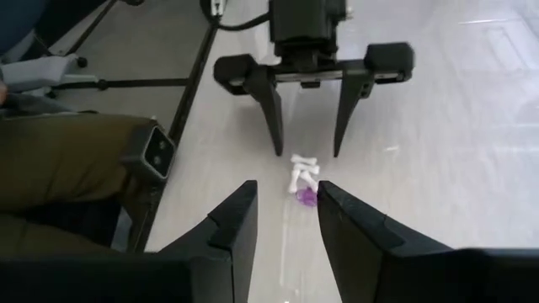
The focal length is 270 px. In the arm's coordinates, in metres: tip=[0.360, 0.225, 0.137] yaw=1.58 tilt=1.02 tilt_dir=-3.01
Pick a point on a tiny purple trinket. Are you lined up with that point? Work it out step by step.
Tiny purple trinket: at (306, 196)
Where the gripper would land if it went straight down: (314, 275)
Error right in the image ≈ 0.000 m
Error up in the image ≈ 0.067 m
Image right, in the arm's axes = (cos(yaw), sin(yaw)) = (cos(1.58), sin(1.58)) = (-0.009, 1.000)
Image up, in the arm's axes = (-sin(yaw), cos(yaw)) = (-1.000, -0.009)
Move = error right × image right + error up × image up = 0.000 × (-0.009, 1.000) + 0.067 × (-1.000, -0.009) = (-0.067, -0.001) m
Goal = tip + move = (0.360, 0.225) + (-0.067, -0.001) = (0.293, 0.224) m
Length of the move = √((-0.067)² + (-0.001)²) = 0.067 m
Lined up (within 0.02 m)? 0.067 ≥ 0.02, so no
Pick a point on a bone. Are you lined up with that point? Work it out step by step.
Bone: at (298, 159)
Where the gripper would land if it went straight down: (314, 275)
Error right in the image ≈ -0.005 m
Error up in the image ≈ 0.108 m
Image right, in the arm's axes = (cos(yaw), sin(yaw)) = (cos(1.58), sin(1.58)) = (-0.009, 1.000)
Image up, in the arm's axes = (-sin(yaw), cos(yaw)) = (-1.000, -0.009)
Move = error right × image right + error up × image up = -0.005 × (-0.009, 1.000) + 0.108 × (-1.000, -0.009) = (-0.108, -0.006) m
Goal = tip + move = (0.360, 0.225) + (-0.108, -0.006) = (0.252, 0.219) m
Length of the move = √((-0.108)² + (-0.006)²) = 0.108 m
Lined up (within 0.02 m)? 0.108 ≥ 0.02, so no
